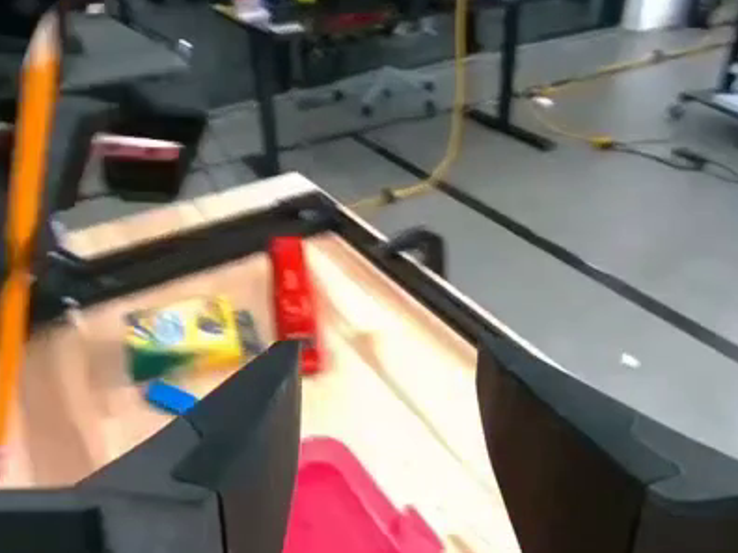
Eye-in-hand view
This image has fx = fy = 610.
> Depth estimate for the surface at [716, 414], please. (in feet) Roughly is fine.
Roughly 5 ft.
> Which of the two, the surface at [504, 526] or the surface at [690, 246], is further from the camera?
The surface at [690, 246].
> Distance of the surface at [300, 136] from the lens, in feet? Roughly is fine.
Roughly 11 ft.
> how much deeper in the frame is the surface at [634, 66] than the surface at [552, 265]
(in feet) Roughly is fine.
Roughly 7 ft.
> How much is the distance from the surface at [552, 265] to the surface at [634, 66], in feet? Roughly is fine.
Roughly 10 ft.
